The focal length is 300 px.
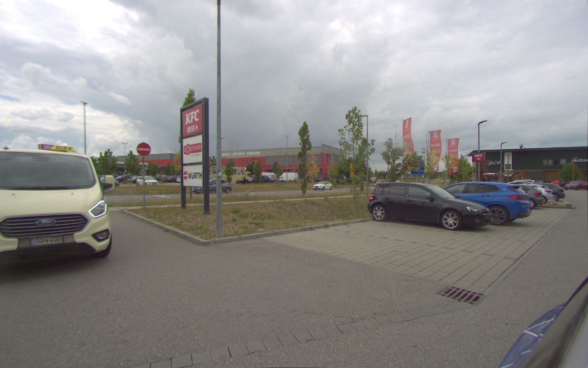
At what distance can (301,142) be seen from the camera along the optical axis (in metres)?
27.9

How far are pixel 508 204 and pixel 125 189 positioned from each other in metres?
35.9

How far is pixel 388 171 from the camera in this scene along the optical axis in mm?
21810

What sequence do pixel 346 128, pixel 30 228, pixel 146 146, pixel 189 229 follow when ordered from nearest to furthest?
pixel 30 228 → pixel 189 229 → pixel 146 146 → pixel 346 128

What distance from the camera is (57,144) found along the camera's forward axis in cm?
612

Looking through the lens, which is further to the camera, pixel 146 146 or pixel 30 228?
pixel 146 146

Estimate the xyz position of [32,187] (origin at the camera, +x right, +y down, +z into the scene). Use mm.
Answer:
(-4083, 113, 4822)

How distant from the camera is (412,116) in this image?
23.4 metres

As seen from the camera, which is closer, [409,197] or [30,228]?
[30,228]

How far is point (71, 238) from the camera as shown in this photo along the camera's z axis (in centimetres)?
470

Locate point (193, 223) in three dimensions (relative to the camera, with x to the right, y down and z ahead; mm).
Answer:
(-3064, 1318, 9636)

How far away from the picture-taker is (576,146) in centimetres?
7306

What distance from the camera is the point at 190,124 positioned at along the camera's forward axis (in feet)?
42.5

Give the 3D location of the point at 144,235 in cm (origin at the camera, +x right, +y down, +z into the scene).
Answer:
(-370, 134, 773)

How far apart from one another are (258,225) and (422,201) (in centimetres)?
561

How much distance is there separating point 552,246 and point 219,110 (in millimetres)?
8528

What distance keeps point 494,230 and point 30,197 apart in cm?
1134

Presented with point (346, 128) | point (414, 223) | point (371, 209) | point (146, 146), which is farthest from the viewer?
point (346, 128)

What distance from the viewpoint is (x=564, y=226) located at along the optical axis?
10346 mm

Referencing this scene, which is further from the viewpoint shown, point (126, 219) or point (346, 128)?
point (346, 128)

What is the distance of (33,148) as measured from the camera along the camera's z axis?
5716 mm

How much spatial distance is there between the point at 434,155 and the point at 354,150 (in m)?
16.0

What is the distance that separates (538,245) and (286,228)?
6.12 m
